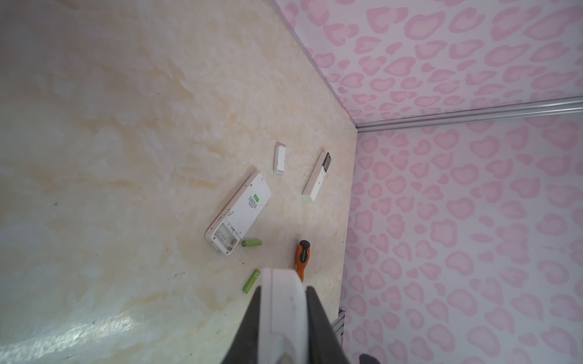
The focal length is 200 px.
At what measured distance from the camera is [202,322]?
30.8 cm

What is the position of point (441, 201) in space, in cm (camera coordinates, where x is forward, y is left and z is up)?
(72.0, -55.7, -6.5)

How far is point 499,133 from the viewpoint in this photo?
65.8 cm

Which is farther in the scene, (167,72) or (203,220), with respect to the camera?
(203,220)

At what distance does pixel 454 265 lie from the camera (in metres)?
0.674

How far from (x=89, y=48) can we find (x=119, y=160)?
10.3 centimetres

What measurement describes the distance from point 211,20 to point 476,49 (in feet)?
1.941

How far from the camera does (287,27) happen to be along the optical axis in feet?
1.511

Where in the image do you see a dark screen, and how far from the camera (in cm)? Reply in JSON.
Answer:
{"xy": [327, 162], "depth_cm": 57.7}

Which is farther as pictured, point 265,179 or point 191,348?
point 265,179

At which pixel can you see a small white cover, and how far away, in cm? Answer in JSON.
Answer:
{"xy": [280, 158], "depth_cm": 43.7}

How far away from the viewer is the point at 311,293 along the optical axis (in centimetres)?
8.6

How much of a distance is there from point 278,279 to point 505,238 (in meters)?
0.874

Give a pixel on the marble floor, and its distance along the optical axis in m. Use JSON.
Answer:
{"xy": [126, 158], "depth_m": 0.224}

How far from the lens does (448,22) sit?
0.428m

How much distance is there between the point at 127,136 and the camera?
224 mm

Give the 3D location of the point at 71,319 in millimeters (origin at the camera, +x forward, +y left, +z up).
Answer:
(194, 203, -123)

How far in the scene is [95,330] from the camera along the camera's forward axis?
208mm

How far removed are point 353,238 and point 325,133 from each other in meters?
0.470

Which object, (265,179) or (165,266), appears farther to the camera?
(265,179)
